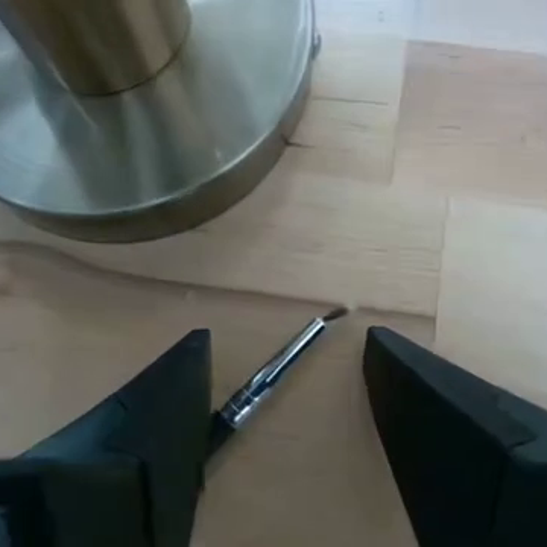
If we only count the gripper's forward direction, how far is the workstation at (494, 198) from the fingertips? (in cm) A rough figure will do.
Still 2 cm.

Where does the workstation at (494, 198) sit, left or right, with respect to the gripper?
Right, I think.

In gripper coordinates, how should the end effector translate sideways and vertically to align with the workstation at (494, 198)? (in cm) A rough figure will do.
The gripper should go 5 cm right and 3 cm up.

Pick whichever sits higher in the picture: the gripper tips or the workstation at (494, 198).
In the picture, the workstation at (494, 198) appears higher than the gripper tips.

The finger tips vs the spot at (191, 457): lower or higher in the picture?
In the picture, the finger tips appear higher than the spot at (191, 457).

